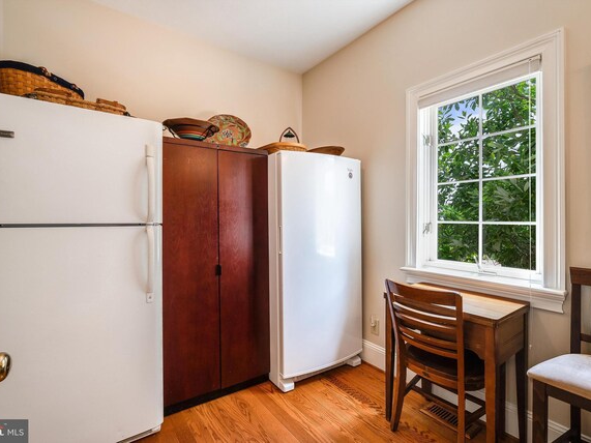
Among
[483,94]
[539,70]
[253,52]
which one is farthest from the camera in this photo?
[253,52]

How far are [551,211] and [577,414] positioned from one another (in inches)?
37.3

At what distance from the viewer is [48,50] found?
1.87m

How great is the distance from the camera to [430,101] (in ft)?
6.65

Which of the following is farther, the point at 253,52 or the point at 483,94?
the point at 253,52

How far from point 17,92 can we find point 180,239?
1086 millimetres

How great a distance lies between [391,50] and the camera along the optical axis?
224 cm

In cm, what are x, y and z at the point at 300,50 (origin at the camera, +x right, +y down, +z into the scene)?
(4, -156, 265)

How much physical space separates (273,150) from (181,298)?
1.20 m

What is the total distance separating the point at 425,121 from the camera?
2.13m

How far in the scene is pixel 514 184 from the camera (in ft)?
5.62

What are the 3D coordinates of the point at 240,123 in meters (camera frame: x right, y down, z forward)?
(-0.47, -0.83, 2.45)

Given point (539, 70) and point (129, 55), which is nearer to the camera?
point (539, 70)

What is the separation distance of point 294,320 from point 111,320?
1106 millimetres

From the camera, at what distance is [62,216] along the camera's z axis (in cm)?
133

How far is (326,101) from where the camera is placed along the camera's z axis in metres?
2.84

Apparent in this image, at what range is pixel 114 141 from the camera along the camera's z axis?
57.3 inches

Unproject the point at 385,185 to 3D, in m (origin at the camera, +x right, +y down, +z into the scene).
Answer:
(0.71, -0.28, 2.32)

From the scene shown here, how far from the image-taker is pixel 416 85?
2.09m

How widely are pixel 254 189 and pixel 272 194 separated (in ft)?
0.56

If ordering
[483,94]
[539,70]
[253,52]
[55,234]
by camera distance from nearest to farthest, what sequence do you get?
[55,234] → [539,70] → [483,94] → [253,52]

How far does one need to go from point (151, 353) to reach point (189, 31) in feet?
7.94
